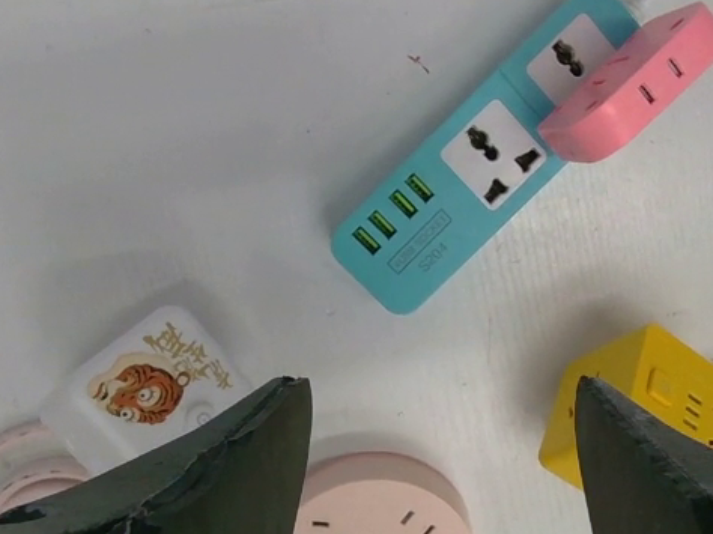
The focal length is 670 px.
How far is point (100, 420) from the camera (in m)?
0.236
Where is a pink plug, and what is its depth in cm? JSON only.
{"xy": [676, 45], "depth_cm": 21.8}
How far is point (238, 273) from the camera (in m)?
0.307
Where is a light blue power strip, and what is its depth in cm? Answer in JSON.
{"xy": [480, 166], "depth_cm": 27.7}
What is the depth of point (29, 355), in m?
0.305
